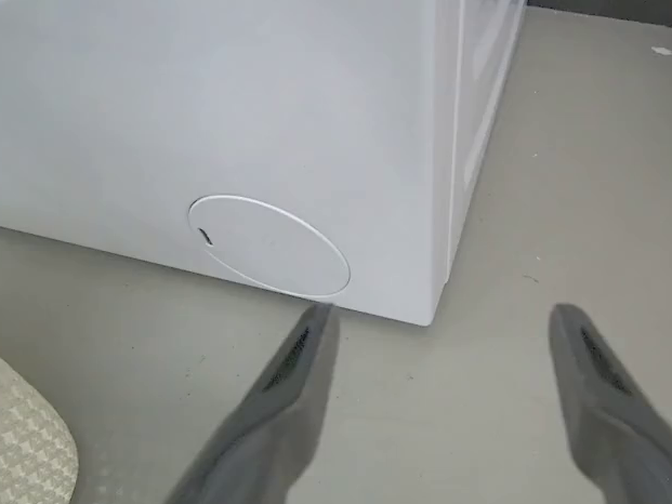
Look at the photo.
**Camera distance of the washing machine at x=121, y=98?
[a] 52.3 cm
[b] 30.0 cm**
b

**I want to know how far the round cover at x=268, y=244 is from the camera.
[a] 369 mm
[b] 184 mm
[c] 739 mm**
a

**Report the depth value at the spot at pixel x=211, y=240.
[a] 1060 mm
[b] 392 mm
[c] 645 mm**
b

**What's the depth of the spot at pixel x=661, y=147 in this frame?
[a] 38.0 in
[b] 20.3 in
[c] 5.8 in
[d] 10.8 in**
b

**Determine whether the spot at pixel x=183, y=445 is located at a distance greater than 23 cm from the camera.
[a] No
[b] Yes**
b

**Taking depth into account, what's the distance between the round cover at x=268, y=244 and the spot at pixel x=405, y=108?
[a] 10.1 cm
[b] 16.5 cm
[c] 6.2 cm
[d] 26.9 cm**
b

